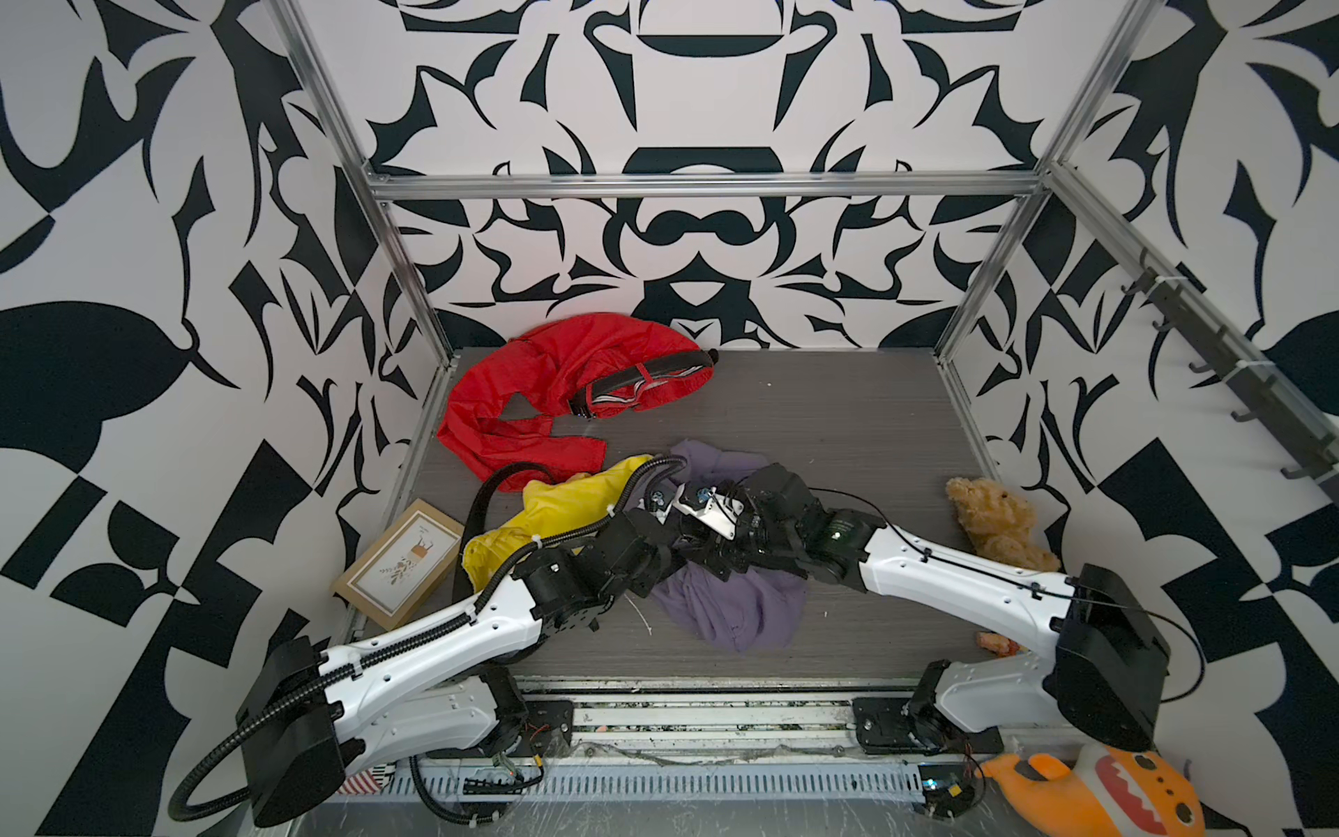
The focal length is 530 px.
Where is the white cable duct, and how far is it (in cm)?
(637, 781), 71.7 cm
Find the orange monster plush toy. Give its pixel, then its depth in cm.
(1104, 792), 64.9 cm
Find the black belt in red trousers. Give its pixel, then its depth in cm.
(581, 404), 103.7 cm
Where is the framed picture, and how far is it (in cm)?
(398, 568), 89.5 cm
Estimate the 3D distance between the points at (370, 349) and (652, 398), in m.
0.548
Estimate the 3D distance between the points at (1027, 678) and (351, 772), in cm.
64.1
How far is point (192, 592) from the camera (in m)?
0.610
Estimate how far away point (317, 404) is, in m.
0.839
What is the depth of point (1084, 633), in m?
0.421
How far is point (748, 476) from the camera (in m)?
0.646
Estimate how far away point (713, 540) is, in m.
0.699
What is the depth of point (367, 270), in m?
0.968
